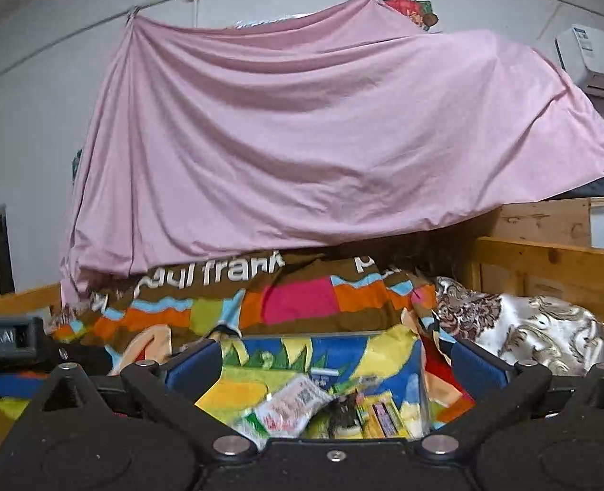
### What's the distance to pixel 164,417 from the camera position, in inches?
Around 2.5 in

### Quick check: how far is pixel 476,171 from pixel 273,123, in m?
Around 0.508 m

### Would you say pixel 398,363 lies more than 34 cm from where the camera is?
Yes

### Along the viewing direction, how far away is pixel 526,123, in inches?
Around 25.0 in

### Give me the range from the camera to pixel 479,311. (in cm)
Around 53.0 cm

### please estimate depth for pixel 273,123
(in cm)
Around 87.5 cm

